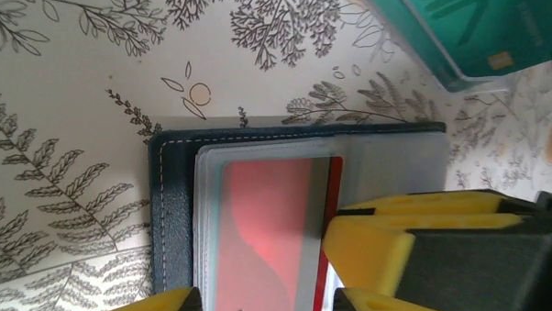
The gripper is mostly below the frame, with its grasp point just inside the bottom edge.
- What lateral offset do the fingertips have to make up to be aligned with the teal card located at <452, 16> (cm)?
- right by 7.5 cm
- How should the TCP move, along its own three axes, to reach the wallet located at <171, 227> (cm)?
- left by 3.1 cm; up by 0.5 cm; forward by 2.8 cm
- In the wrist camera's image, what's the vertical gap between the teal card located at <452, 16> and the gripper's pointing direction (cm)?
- up by 6.6 cm
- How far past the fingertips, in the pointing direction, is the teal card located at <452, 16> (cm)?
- about 8.7 cm
